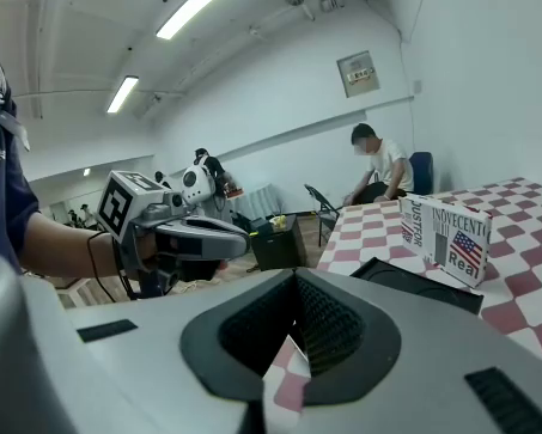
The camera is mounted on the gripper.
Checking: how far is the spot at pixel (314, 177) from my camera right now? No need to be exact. 9 ft
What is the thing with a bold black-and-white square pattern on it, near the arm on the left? It is a hand-held gripper device with a square marker on it.
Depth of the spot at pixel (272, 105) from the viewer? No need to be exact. 8 ft
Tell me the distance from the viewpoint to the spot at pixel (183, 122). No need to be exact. 12 ft
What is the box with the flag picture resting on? The checkered table
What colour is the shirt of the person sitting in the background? The seated person's shirt is white.
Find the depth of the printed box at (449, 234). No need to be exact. 1 ft
